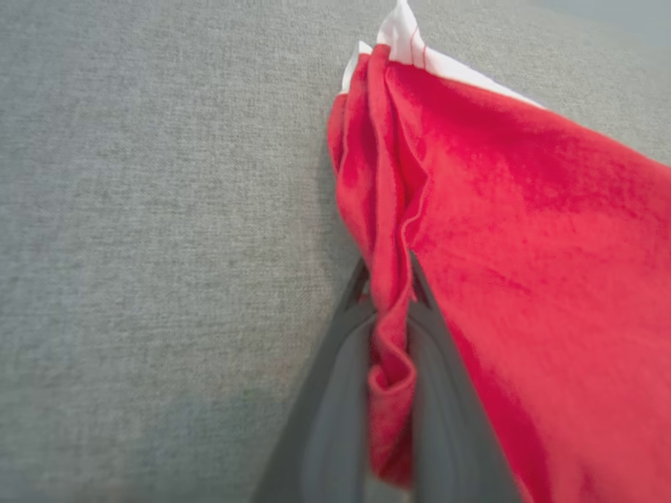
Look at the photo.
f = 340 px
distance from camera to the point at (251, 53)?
The depth is 14.5 centimetres.
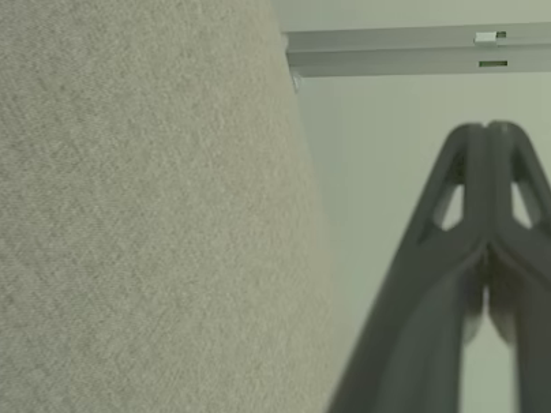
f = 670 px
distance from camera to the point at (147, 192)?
The depth is 26.6 centimetres.
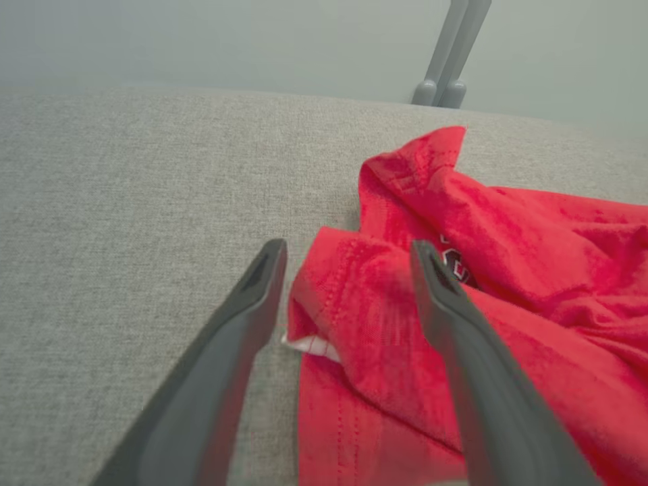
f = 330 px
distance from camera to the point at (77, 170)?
The depth is 17.4 centimetres.
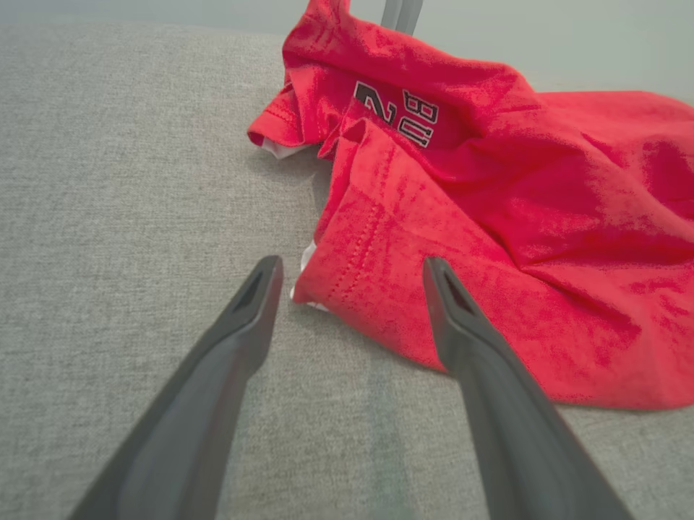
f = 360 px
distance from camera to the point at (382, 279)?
The depth is 12.4 centimetres.
